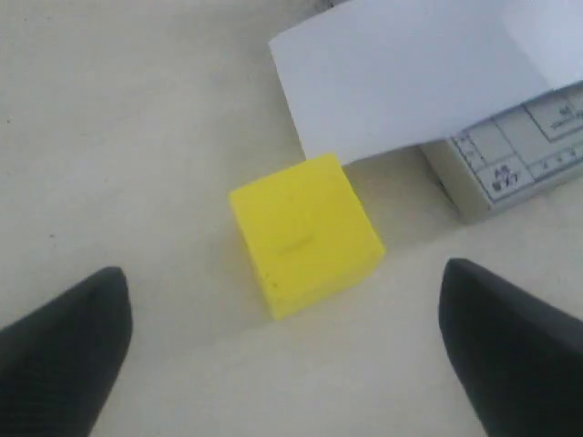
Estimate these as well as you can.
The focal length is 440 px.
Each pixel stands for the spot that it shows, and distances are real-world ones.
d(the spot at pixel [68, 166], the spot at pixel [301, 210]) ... 17.2 centimetres.
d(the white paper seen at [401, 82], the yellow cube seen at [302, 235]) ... 13.0 centimetres.
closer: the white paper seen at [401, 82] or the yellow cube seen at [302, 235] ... The yellow cube.
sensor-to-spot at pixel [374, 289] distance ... 27.0 centimetres.
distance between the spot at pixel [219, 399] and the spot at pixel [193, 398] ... 1.4 centimetres.
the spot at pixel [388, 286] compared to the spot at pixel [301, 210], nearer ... The spot at pixel [301, 210].
